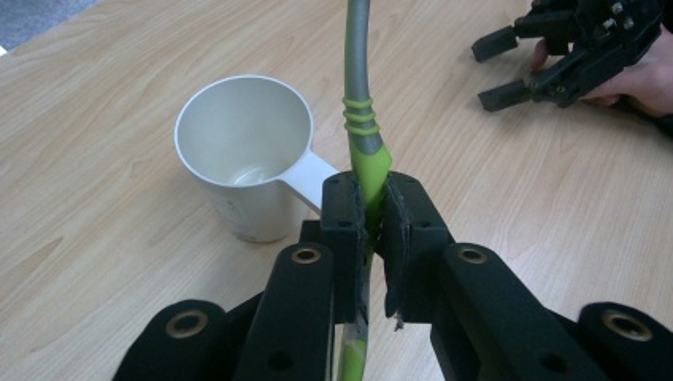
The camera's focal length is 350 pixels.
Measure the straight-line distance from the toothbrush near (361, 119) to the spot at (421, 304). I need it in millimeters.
50 millimeters
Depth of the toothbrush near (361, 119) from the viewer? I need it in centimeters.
9.3 centimeters
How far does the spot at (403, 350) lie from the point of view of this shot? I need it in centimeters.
23.2 centimeters
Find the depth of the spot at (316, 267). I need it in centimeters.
6.9 centimeters
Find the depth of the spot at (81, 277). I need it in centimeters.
23.9 centimeters
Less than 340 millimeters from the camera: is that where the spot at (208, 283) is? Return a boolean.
True
